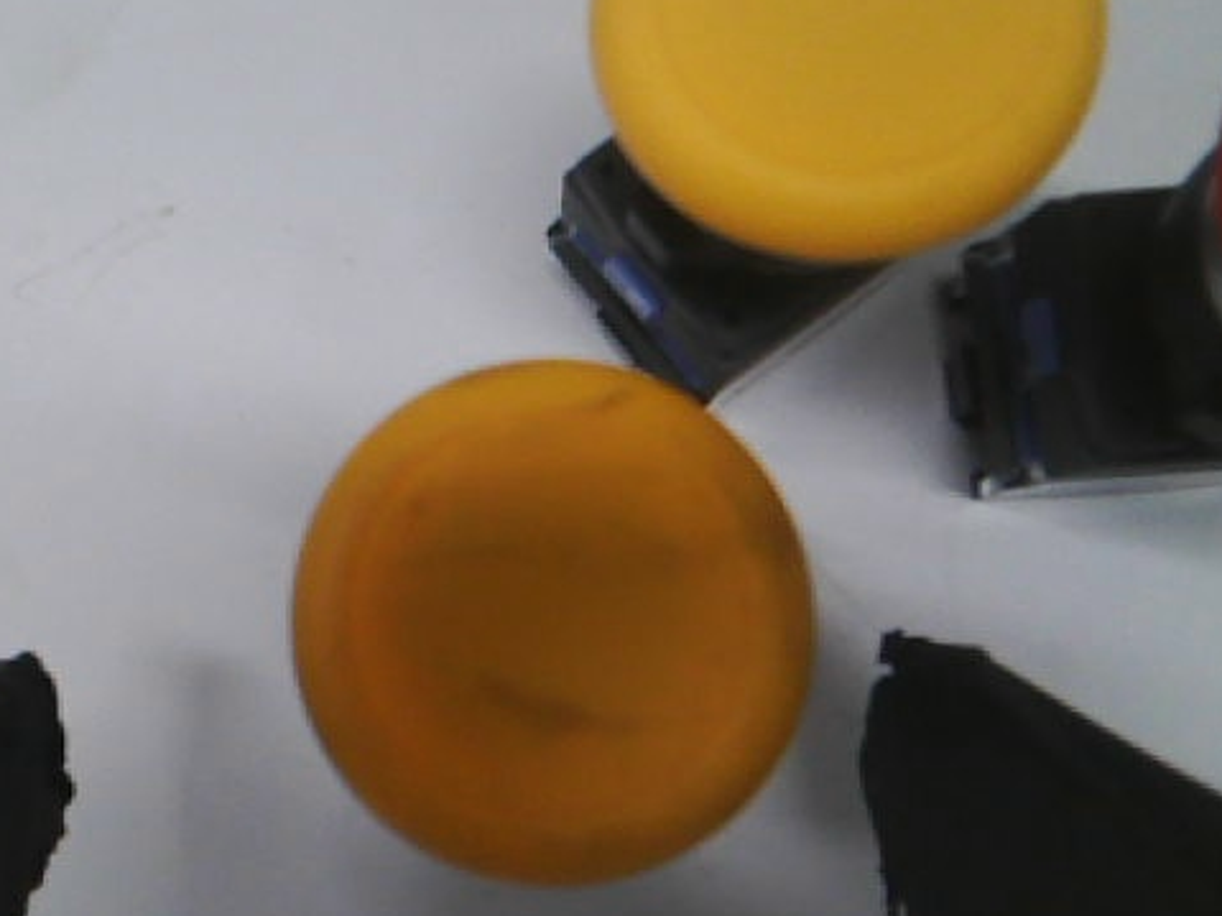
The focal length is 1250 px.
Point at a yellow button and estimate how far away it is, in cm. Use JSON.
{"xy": [843, 75], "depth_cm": 9.2}
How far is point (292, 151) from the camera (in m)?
0.175
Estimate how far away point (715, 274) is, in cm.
12.5
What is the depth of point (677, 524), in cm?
9.0
